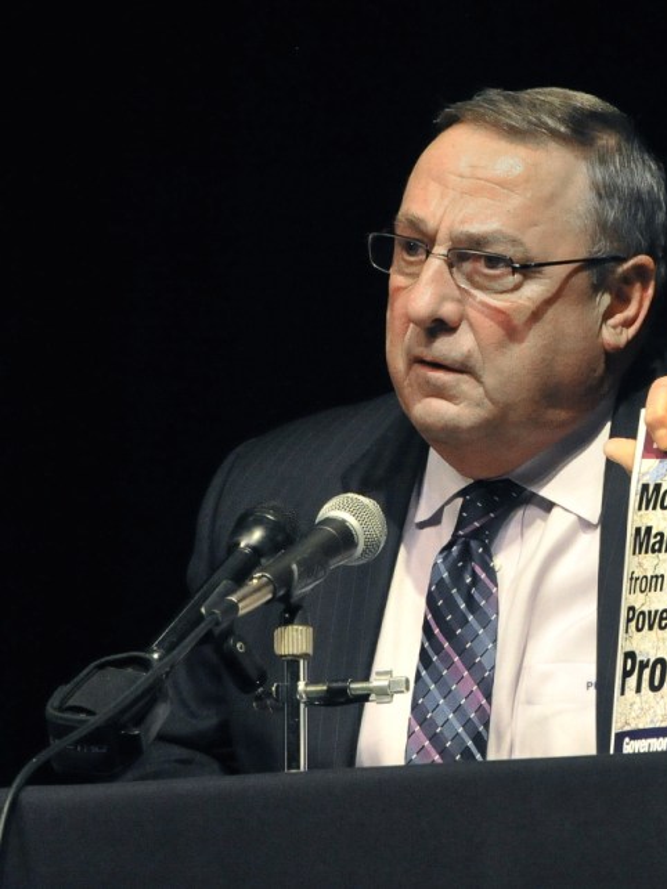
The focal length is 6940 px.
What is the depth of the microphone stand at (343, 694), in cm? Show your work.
Edges: (284, 613), (407, 692)
Physical size parallel to the image plane ≈ 12.4 cm
Size in the image = √((407 − 284)² + (692 − 613)²) = 146 px
Depth = focal length × physical size / size in the image = 6940 × 12.4 / 146 = 589.4 cm
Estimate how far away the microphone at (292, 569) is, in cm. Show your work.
Edges: (220, 625), (361, 494)
Physical size parallel to the image plane ≈ 16.3 cm
Size in the image = √((361 − 220)² + (625 − 494)²) = 192 px
Depth = focal length × physical size / size in the image = 6940 × 16.3 / 192 = 589.2 cm
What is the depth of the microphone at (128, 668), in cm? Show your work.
Edges: (296, 527), (52, 770)
Physical size parallel to the image plane ≈ 28.5 cm
Size in the image = √((296 − 52)² + (770 − 527)²) = 344 px
Depth = focal length × physical size / size in the image = 6940 × 28.5 / 344 = 575.0 cm
